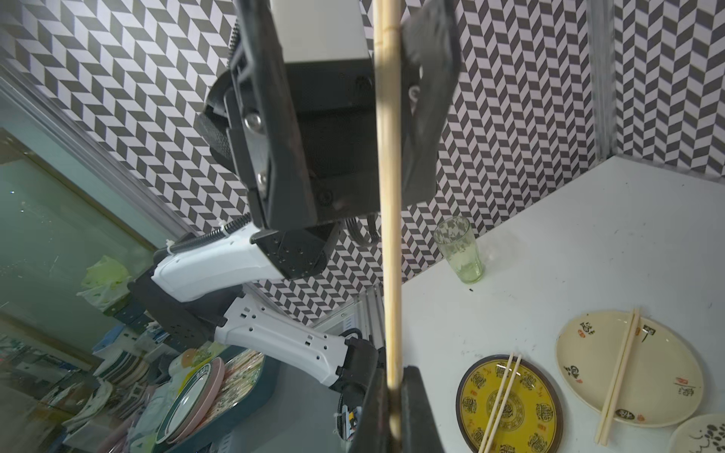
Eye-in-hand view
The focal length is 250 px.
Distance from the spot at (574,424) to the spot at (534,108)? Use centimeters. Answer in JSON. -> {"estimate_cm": 58.6}
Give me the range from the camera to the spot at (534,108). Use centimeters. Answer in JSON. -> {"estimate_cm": 59.4}
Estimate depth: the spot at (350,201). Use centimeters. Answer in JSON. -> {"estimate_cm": 12.9}
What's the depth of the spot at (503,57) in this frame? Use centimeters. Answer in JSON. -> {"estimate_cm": 53.3}
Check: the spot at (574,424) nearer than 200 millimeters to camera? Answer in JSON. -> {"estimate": false}
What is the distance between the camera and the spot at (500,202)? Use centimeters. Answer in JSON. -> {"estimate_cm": 69.6}
